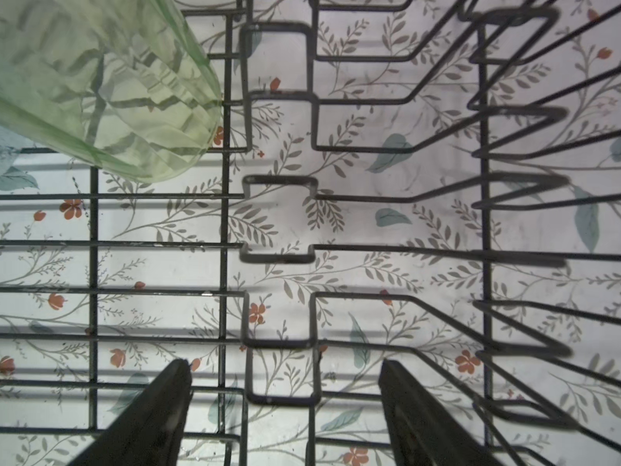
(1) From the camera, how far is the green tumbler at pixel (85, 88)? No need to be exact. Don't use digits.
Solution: Seven centimetres.
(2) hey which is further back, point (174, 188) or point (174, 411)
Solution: Point (174, 188).
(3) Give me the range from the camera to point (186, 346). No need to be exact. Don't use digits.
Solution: Seventeen centimetres.
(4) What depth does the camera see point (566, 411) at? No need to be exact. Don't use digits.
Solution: Eighteen centimetres.
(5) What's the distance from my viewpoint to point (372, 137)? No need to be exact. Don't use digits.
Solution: Seventeen centimetres.
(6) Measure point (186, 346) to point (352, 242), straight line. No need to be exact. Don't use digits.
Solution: Thirteen centimetres.
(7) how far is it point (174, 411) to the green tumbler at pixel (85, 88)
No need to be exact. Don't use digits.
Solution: Ten centimetres.
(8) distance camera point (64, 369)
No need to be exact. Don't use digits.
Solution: Sixteen centimetres.
